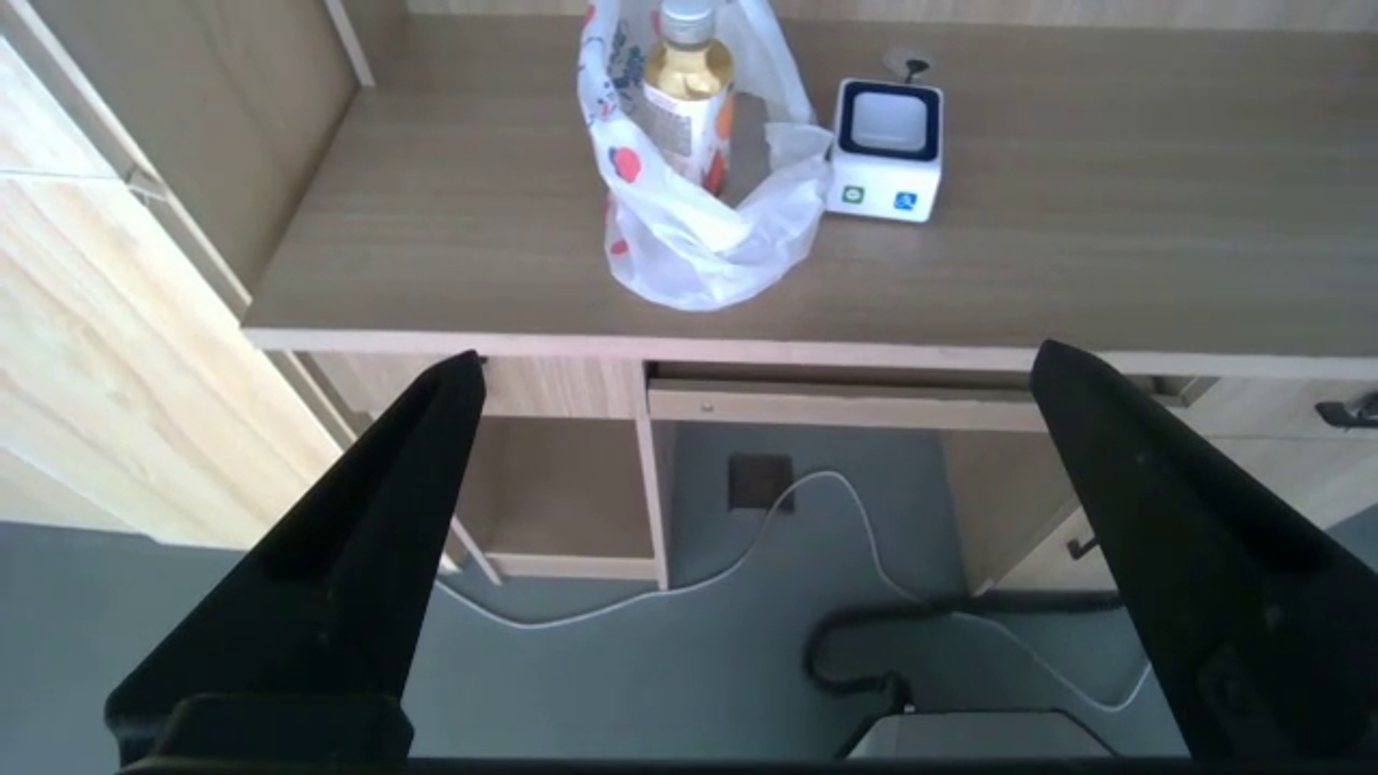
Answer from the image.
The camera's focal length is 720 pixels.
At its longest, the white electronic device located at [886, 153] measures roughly 12 centimetres.
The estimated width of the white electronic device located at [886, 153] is 9 centimetres.
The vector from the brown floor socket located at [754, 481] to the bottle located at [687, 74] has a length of 86 centimetres.
